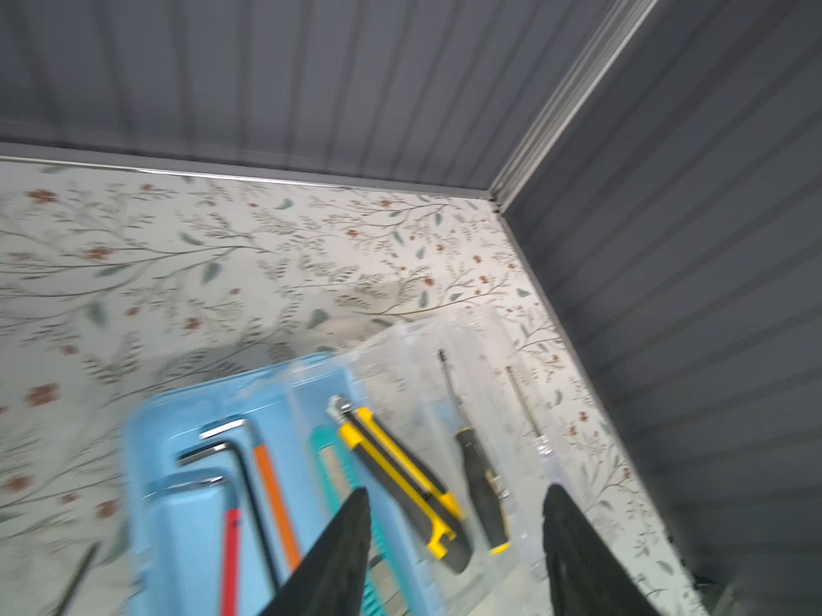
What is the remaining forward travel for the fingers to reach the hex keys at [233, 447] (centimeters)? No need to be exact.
16 centimeters

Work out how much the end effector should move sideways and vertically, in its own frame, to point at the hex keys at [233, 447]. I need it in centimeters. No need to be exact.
19 centimeters left; 15 centimeters down

